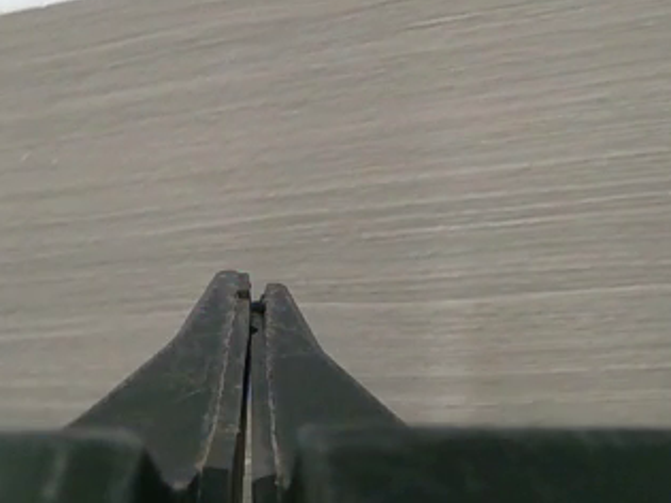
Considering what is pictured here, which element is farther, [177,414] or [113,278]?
[113,278]

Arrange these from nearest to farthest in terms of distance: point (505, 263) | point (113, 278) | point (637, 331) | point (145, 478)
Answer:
point (145, 478) → point (637, 331) → point (505, 263) → point (113, 278)

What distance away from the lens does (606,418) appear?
0.319 meters

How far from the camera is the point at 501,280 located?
0.350 m

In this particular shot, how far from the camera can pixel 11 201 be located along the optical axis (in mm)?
437

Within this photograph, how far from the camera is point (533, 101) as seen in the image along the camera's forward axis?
14.88 inches

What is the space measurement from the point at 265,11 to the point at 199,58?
0.044m

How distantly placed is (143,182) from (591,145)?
214mm

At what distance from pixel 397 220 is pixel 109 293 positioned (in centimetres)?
14.2

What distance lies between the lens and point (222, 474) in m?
0.069

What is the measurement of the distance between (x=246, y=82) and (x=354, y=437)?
15.96 inches

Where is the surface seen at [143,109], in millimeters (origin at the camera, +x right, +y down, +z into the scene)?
(-103, -76, 438)

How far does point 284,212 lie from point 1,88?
209 millimetres

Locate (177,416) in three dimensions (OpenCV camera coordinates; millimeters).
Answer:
(-16, 17, 85)

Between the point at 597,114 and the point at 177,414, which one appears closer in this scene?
the point at 177,414

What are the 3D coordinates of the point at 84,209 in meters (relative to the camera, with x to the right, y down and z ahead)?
(-0.130, -0.022, 0.421)

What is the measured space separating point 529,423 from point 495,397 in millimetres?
16

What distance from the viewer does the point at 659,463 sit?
3.5 cm

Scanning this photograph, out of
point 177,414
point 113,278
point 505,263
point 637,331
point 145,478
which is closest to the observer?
point 145,478

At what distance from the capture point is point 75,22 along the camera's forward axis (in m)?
0.479

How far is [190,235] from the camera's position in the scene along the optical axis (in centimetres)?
39.8

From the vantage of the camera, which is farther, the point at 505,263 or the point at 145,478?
the point at 505,263

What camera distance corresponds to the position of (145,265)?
1.306ft
